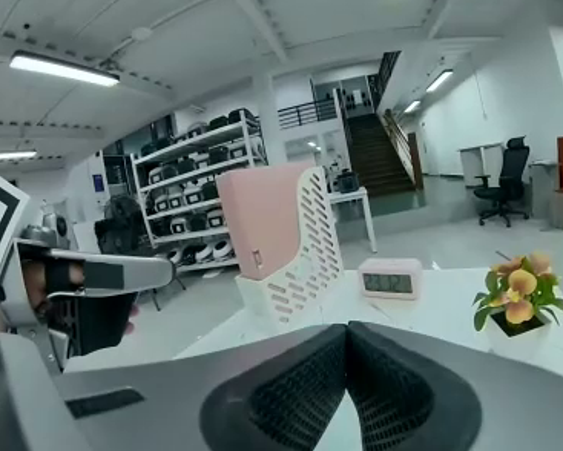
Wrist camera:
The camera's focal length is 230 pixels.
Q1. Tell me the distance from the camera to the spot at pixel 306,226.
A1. 1.7 feet.

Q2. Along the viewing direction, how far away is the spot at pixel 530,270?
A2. 0.5 feet.

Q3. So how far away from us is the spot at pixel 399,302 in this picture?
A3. 1.4 feet.

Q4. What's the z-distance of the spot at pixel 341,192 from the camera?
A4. 8.4 feet.

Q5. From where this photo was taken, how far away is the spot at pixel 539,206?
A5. 5.5 feet.

